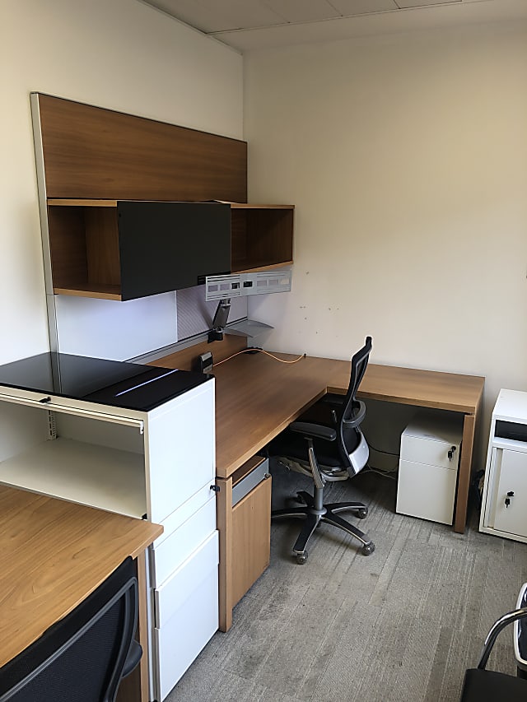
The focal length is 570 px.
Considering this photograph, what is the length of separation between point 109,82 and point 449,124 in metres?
1.79

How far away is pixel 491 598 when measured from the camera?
2.46m

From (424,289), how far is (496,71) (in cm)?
118

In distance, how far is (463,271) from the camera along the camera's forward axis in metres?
3.20

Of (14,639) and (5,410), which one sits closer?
(14,639)

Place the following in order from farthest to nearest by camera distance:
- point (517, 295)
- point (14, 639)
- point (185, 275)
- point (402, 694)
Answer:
point (517, 295)
point (185, 275)
point (402, 694)
point (14, 639)

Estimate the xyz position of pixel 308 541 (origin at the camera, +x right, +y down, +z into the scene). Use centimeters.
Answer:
(23, 96, 287)

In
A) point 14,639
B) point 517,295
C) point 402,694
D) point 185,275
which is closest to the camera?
point 14,639

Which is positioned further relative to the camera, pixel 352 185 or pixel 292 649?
pixel 352 185

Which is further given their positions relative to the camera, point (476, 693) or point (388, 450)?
point (388, 450)

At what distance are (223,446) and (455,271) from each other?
1.77 meters

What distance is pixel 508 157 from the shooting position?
2.99 m

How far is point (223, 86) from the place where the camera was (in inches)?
129

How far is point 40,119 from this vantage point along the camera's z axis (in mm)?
2100

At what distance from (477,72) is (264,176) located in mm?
1316

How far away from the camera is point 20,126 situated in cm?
207

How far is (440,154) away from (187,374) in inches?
79.0

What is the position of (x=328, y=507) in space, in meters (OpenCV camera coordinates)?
(0.34, 0.83, 3.03)

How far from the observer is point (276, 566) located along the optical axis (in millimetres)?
2684

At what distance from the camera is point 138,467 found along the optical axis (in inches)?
84.0

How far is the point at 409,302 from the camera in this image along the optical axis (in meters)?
3.37

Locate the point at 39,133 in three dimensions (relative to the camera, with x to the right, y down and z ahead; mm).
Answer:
(-826, -804, 2107)

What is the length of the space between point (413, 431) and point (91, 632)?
2231mm
